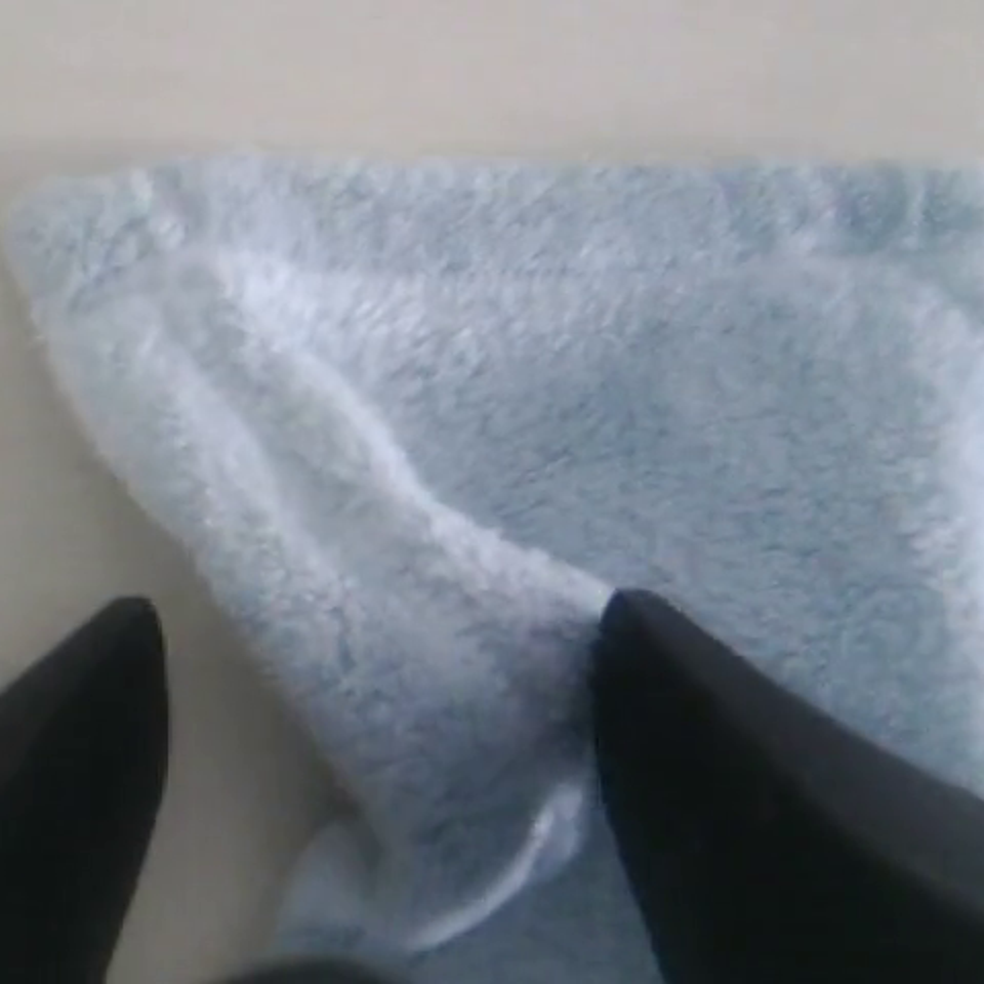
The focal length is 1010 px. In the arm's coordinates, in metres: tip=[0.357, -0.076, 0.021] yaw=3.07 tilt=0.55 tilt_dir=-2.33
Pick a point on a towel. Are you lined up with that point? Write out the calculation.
Towel: pixel (433, 404)
Spot straight below the gripper: (382, 708)
Error right in the image ≈ 0.015 m
Error up in the image ≈ 0.039 m
Image right, in the arm's axes = (cos(yaw), sin(yaw)) = (cos(3.07), sin(3.07)) = (-0.997, 0.072)
Image up, in the arm's axes = (-sin(yaw), cos(yaw)) = (-0.072, -0.997)
Move = error right × image right + error up × image up = 0.015 × (-0.997, 0.072) + 0.039 × (-0.072, -0.997) = (-0.018, -0.038) m
Target = tip + move = (0.357, -0.076) + (-0.018, -0.038) = (0.339, -0.114) m
Distance to move = √((-0.018)² + (-0.038)²) = 0.042 m
Lined up (within 0.02 m)? 0.042 ≥ 0.02, so no
